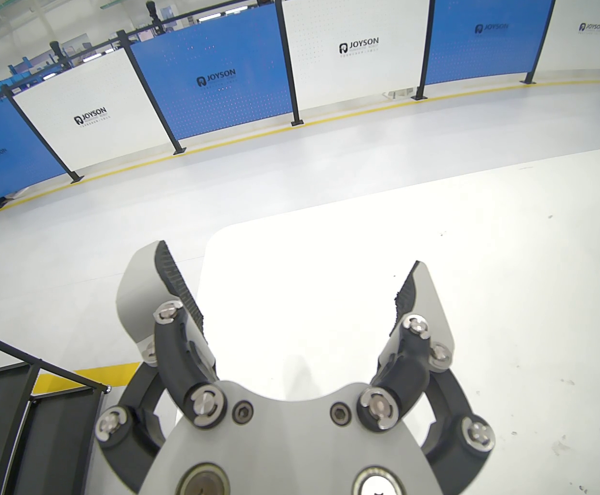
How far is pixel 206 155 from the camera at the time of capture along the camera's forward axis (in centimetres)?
224.4

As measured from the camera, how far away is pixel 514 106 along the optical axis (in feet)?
7.09

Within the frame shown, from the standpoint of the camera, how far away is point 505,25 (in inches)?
80.32

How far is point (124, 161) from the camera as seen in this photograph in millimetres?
2296

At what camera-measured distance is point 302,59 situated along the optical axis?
2.15m

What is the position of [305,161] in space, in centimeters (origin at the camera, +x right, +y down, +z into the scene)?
(4.3, -70.3, 190.3)

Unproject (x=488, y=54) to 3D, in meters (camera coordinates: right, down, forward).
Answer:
(1.933, -1.977, 2.234)

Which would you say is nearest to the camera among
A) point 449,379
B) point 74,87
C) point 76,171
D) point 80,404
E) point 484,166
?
point 449,379

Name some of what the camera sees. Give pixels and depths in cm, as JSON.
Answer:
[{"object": "table", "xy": [473, 232], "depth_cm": 34.5}]

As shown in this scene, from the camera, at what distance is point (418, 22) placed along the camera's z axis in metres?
2.05

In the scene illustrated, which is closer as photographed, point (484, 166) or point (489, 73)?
point (484, 166)

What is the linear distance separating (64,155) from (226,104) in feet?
5.51

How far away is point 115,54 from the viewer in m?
1.74

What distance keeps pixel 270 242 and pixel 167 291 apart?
1.008 ft

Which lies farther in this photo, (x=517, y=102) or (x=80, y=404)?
(x=517, y=102)

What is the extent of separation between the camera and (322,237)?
1.269ft

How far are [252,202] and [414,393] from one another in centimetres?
163.7

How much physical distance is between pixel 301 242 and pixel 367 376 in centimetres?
21.7
